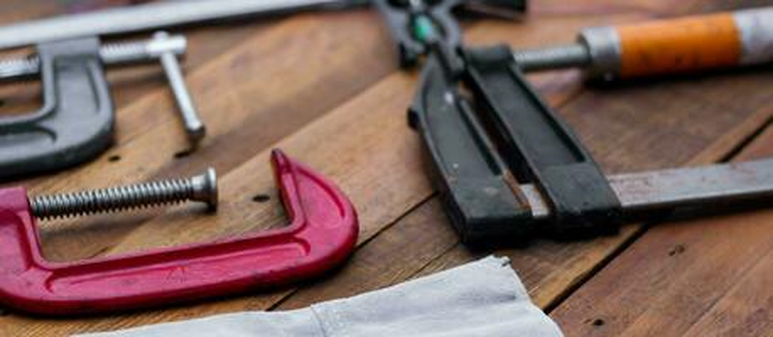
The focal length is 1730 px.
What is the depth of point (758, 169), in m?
0.809
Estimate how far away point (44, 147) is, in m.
0.844
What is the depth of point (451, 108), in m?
0.855
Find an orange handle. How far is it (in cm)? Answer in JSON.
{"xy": [679, 46], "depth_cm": 90.3}
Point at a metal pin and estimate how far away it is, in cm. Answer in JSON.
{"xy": [181, 93], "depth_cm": 89.2}
